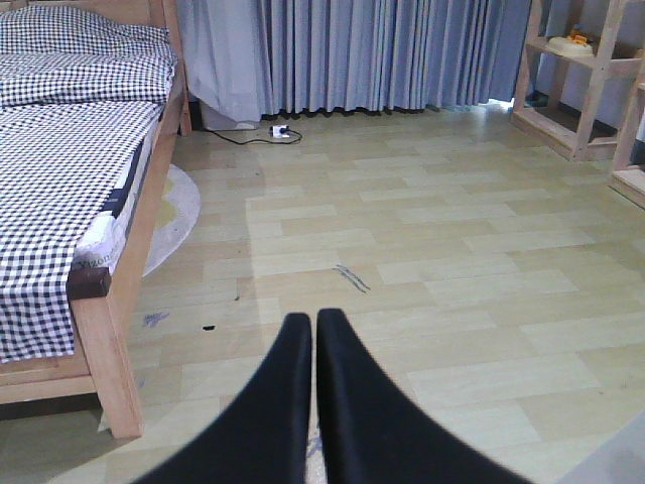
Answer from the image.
Between point <541, 412> and point <621, 135>, the one more in the foreground is point <541, 412>.
Between point <114, 418> and point <203, 303>, the one lying at greater depth is point <203, 303>.
From the look of it, point <481, 88> is 3.3 m from the camera.
The depth at point <264, 66> is 3.0 m.
The distance from the camera to point <236, 222> comes out to 2.0 m.
